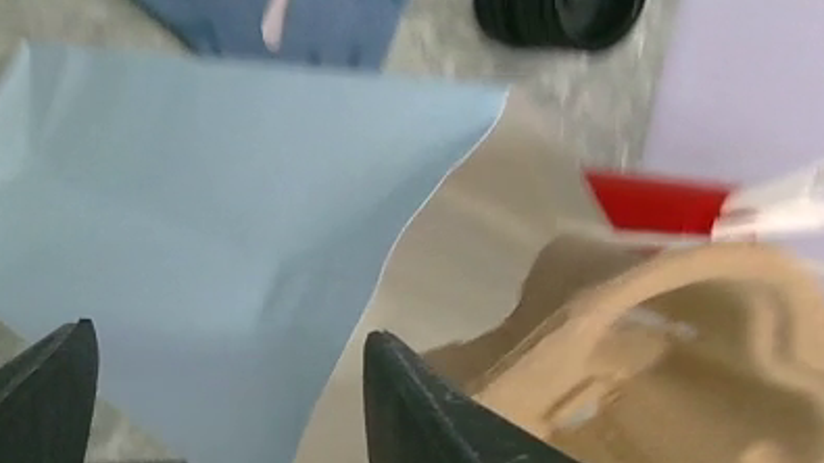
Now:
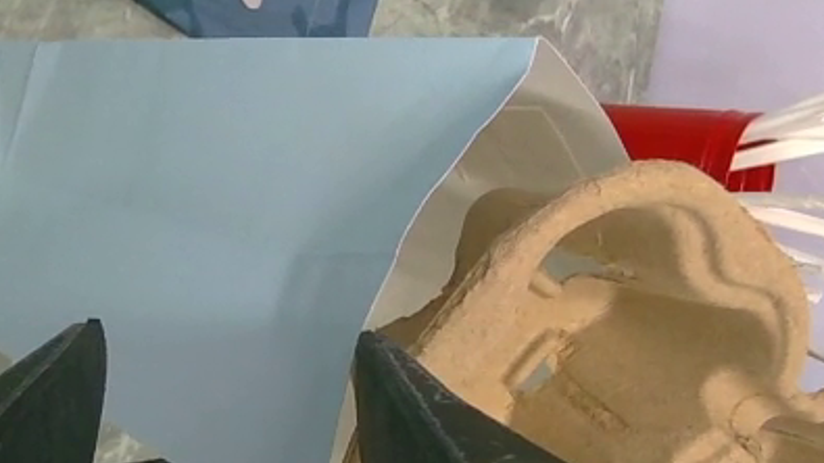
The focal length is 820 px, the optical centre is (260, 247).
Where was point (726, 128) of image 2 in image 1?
[709, 196]
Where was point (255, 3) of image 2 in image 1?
[274, 40]
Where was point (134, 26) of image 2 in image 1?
[161, 49]
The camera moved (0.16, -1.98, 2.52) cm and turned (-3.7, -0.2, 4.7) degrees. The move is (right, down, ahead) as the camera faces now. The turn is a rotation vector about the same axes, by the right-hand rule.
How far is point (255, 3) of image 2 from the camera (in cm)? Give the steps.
Match in image 1: (274, 40)
Lens distortion: small
With the camera's turn undone = (274, 40) rotated by (3.7, 0.2, -4.7) degrees = (258, -18)
Shift in y = -18 - 3 = -21 px
Pixels from centre = -18 - 247 = -265 px
Depth = (focal length * move down - pixels from centre * move ahead) / shift = (820 * (-1.98) - (-265) * 2.52) / (-21) = (-1623.6 - (-667.8)) / (-21) = -955.8 / (-21) = 45.5 cm
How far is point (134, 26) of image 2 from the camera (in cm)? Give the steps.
Match in image 1: (161, 49)
Lens distortion: small
With the camera's turn undone = (161, 49) rotated by (3.7, 0.2, -4.7) degrees = (144, 1)
Shift in y = 1 - 26 = -25 px
Pixels from centre = 1 - 247 = -246 px
Depth = (focal length * move down - pixels from centre * move ahead) / shift = (820 * (-1.98) - (-246) * 2.52) / (-25) = (-1623.6 - (-619.92)) / (-25) = -1003.68 / (-25) = 40.1 cm
